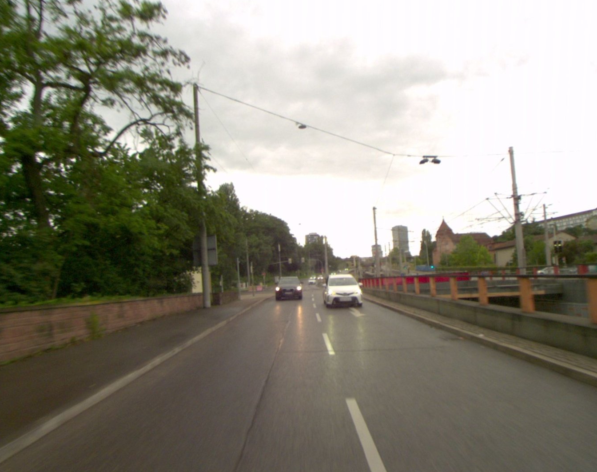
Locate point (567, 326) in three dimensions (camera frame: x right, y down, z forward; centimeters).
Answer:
(1396, 470, 2014)

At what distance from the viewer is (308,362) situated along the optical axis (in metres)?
9.87

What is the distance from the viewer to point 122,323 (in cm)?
1241

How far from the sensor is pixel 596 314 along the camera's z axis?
232 inches

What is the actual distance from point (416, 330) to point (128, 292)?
11.0 m

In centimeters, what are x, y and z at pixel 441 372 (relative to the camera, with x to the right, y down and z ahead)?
(295, 280, 796)

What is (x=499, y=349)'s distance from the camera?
867 centimetres

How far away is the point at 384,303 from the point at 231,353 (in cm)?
1419

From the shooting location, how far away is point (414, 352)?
1023 cm

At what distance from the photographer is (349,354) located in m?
10.4

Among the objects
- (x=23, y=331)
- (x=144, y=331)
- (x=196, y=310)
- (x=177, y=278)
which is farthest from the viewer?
(x=177, y=278)

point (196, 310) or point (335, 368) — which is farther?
point (196, 310)

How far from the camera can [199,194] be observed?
68.9ft

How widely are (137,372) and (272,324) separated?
7.40 metres

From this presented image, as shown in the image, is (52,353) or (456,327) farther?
(456,327)

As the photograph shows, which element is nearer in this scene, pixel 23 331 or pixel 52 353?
pixel 23 331

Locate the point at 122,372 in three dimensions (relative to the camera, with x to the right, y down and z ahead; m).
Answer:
(-3.12, 2.45, 7.10)

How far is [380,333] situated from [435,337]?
2.69 metres

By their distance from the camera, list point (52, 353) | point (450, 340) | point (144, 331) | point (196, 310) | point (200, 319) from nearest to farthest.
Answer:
1. point (52, 353)
2. point (450, 340)
3. point (144, 331)
4. point (200, 319)
5. point (196, 310)

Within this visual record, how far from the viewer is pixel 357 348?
11.3m

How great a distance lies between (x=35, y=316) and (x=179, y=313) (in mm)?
9519

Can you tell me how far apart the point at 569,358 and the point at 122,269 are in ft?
52.3

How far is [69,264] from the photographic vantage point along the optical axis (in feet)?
50.1
